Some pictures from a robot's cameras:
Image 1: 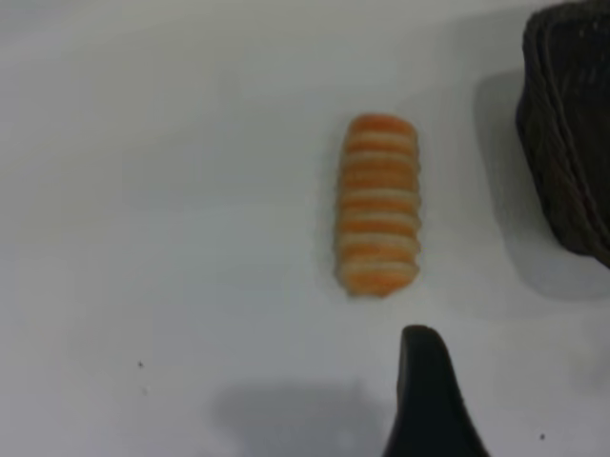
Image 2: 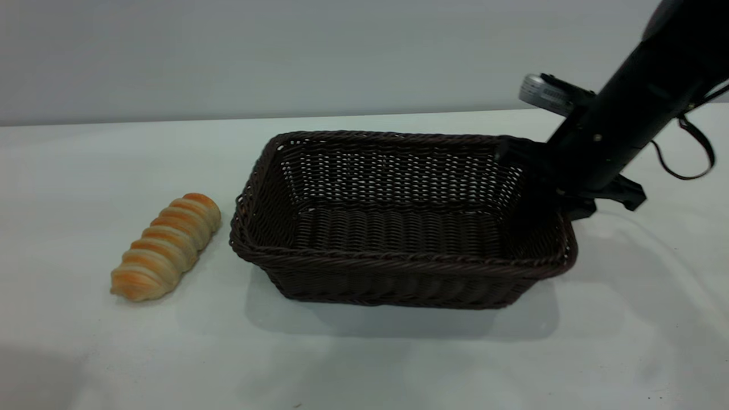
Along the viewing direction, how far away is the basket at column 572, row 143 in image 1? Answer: Somewhere near 0.409 metres.
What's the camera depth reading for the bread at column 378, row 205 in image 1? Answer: 0.442 metres or so.
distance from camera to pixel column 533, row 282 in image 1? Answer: That's 0.464 metres.
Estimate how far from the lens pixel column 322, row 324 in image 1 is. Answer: Pixel column 322, row 324 in image 1 sits about 0.455 metres away.
